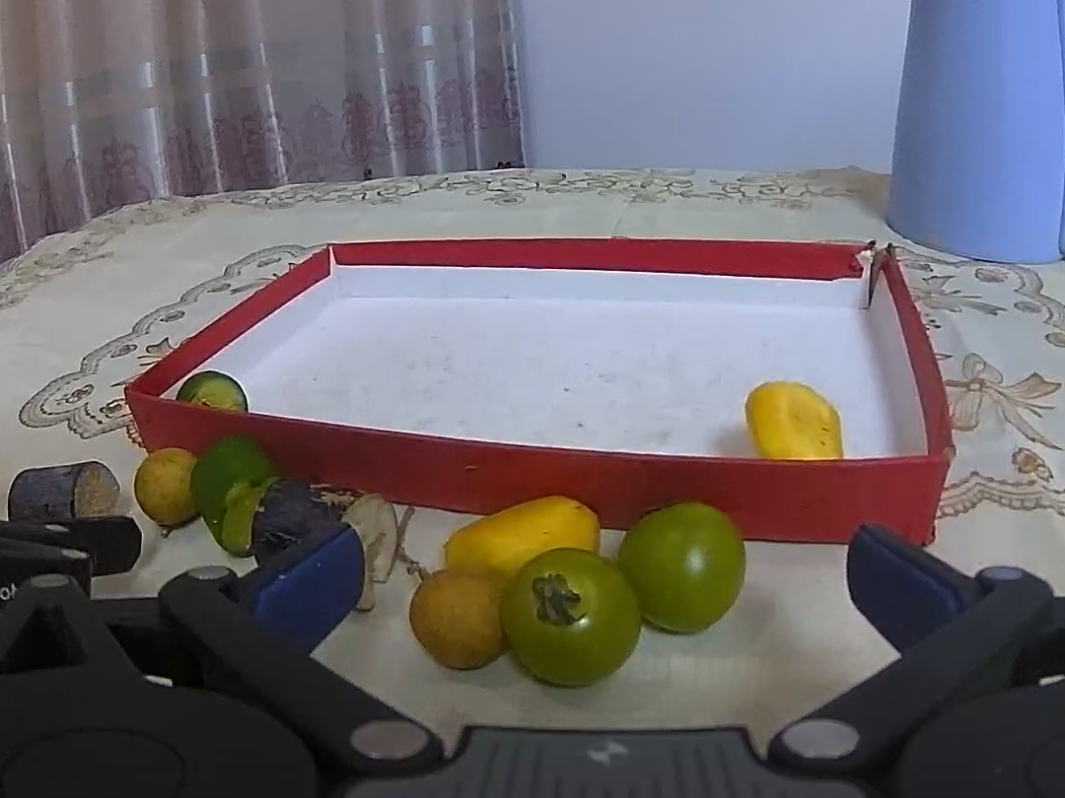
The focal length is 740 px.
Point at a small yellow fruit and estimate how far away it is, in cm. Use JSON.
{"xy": [165, 497], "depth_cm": 22.5}
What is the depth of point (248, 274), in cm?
49.1
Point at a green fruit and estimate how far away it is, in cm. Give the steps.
Position in the image: (679, 559)
Edges: (659, 510), (716, 621)
Apparent size = √((716 − 659)² + (621 − 510)²) = 125 px
True size ≈ 3.3 cm
Depth = focal length × true size ÷ apparent size = 740 × 3.3 ÷ 125 = 19.5 cm
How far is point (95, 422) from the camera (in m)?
0.303
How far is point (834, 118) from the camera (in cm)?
115.4
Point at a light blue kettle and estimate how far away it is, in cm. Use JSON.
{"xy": [992, 159], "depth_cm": 43.0}
